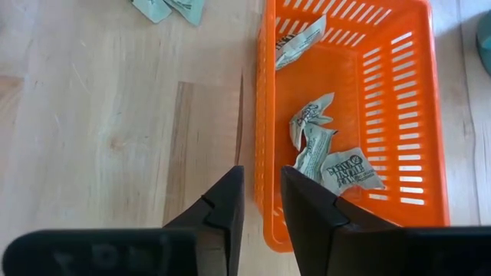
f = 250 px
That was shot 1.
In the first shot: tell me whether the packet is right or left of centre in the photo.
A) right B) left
A
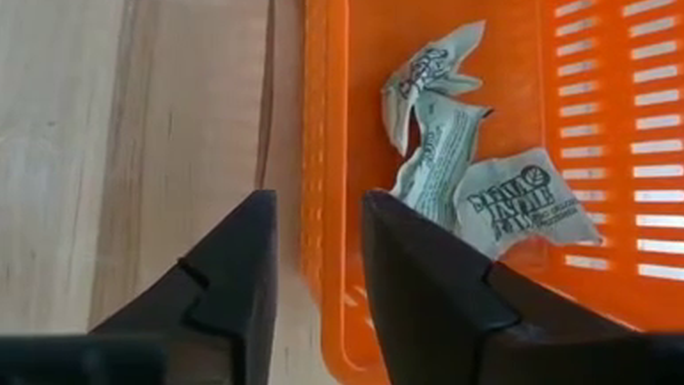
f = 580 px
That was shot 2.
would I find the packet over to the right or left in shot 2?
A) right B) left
A
